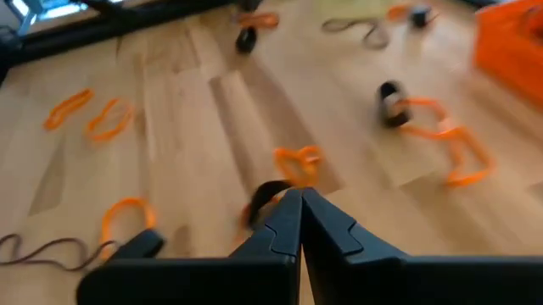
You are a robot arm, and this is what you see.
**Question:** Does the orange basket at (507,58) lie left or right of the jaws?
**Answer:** right

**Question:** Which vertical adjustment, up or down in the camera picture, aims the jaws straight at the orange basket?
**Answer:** up

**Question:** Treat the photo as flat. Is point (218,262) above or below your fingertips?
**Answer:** below

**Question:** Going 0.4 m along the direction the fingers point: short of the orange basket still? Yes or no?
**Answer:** no

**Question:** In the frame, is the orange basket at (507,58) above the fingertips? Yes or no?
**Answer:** yes

